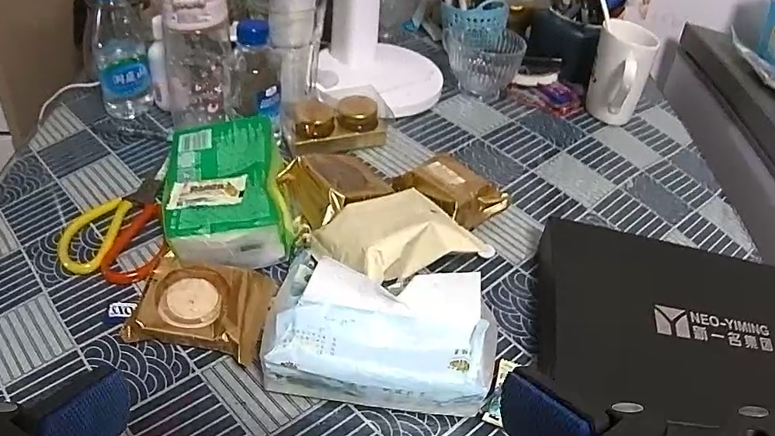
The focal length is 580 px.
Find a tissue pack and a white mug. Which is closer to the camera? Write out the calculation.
Tissue pack: pixel (375, 344), depth ≈ 37.4 cm
White mug: pixel (619, 71), depth ≈ 62.5 cm
Depths: 37.4 < 62.5
Closer: tissue pack
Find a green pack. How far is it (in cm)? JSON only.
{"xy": [223, 192], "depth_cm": 47.6}
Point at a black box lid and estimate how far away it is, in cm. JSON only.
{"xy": [686, 319], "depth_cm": 41.2}
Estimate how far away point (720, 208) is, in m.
0.58
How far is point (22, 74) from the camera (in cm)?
71.8
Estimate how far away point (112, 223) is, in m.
0.52
